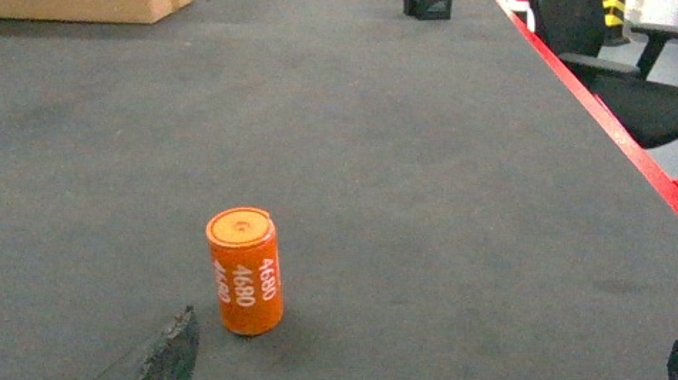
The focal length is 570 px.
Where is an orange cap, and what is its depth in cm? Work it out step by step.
Position in the image: (245, 272)
Edges: (236, 208), (259, 333)
Size in pixels = √((259 - 236)² + (333 - 208)²) = 127 px
Physical size ≈ 8.9 cm
Distance = focal length × physical size / size in pixels = 570 × 8.9 / 127 = 39.9 cm
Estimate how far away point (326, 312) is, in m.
0.427
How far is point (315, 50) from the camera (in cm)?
103.8
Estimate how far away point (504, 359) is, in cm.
39.2
